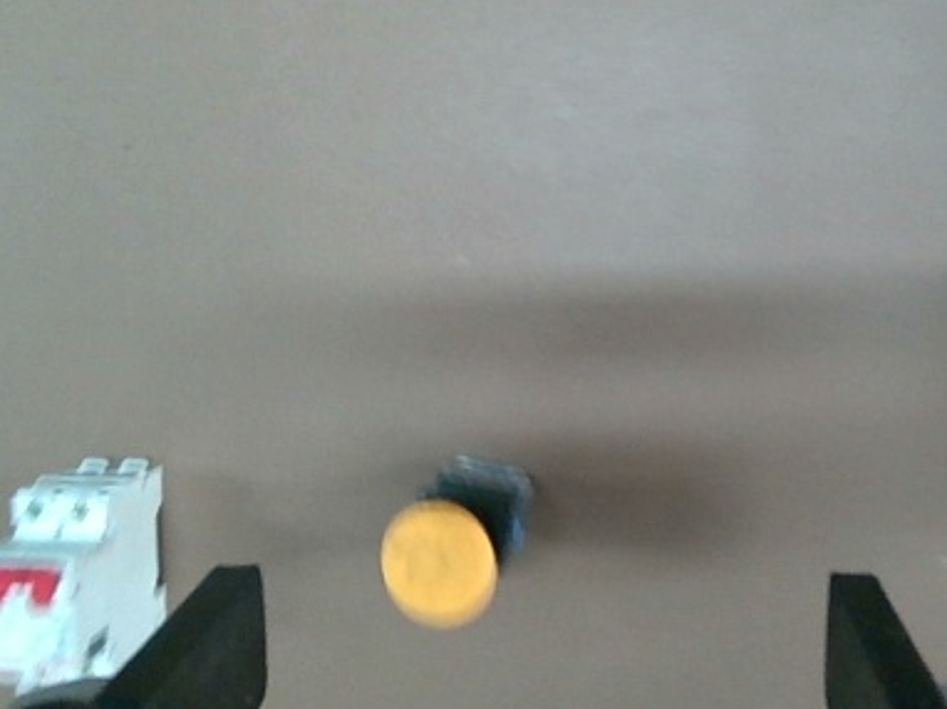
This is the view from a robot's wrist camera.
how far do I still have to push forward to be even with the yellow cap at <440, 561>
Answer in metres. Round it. about 0.15 m
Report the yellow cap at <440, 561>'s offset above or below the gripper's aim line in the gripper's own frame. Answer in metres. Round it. down by 0.06 m
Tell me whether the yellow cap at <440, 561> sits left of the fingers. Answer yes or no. yes
